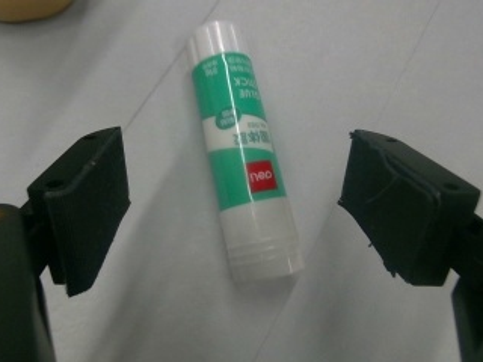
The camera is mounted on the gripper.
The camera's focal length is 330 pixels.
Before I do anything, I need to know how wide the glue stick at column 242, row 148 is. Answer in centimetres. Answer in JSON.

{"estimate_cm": 2.3}

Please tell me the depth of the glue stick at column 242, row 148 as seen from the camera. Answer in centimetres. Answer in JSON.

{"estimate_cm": 11.3}

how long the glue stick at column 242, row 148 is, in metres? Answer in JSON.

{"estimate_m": 0.095}

